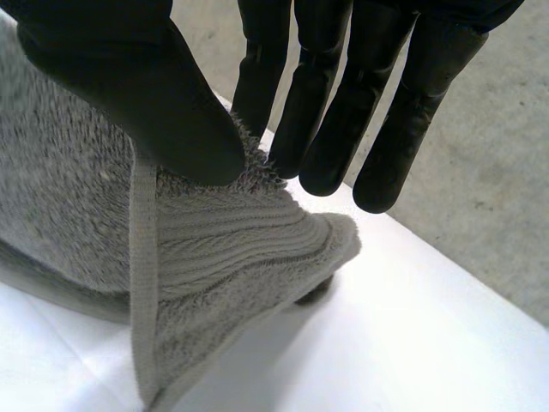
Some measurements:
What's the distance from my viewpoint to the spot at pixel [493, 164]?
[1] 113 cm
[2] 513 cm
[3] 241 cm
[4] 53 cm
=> 4
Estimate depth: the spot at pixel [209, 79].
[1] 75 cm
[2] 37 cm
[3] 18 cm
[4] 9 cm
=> 1
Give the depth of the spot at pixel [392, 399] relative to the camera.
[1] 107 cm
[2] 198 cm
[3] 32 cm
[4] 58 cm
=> 3
